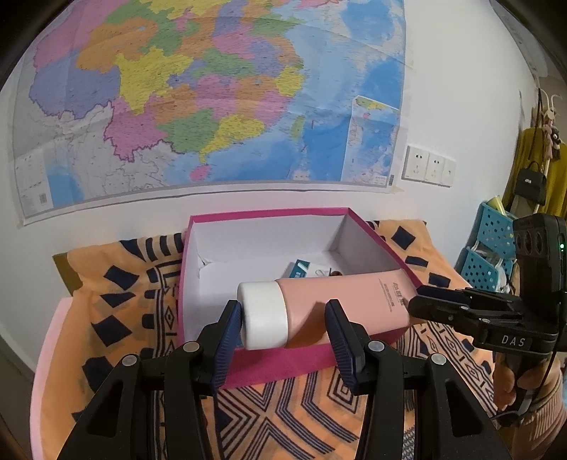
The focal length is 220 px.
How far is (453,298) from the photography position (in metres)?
0.163

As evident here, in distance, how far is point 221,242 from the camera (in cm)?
37.4

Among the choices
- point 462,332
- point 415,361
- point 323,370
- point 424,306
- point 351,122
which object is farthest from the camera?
point 351,122

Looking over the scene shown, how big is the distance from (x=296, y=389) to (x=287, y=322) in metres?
0.173

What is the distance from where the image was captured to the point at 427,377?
0.057m

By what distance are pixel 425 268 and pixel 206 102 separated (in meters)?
0.576

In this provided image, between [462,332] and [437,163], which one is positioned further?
[437,163]

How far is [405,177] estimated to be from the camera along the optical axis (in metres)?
0.460

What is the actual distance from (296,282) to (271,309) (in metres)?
0.025

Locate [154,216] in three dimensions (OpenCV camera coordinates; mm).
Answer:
(-243, -62, 354)

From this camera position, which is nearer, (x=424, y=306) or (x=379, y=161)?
(x=424, y=306)

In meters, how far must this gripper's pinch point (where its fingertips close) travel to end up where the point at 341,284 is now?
0.042

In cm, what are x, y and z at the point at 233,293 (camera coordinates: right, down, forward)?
(-8.4, 7.2, 34.4)

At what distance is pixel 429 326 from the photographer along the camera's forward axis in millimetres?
307

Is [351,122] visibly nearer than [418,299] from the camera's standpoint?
No

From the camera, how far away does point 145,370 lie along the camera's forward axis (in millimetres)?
62

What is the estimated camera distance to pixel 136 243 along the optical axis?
0.340m

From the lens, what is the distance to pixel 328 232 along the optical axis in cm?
42.8

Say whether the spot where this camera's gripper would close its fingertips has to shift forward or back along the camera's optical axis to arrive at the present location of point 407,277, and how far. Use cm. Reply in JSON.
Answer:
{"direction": "forward", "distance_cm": 4.3}

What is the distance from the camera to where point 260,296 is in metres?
0.119

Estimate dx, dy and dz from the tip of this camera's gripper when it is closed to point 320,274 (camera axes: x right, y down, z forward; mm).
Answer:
(63, 8, 240)

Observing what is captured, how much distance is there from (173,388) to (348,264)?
408 millimetres

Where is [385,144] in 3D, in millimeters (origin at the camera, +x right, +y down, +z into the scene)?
(221, -231, 402)

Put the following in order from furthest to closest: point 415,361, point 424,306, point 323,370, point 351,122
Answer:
point 351,122, point 323,370, point 424,306, point 415,361

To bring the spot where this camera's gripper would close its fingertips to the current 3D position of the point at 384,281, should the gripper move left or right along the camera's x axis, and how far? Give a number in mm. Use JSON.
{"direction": "right", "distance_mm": 80}

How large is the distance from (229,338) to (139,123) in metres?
0.369

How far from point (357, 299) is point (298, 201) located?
315mm
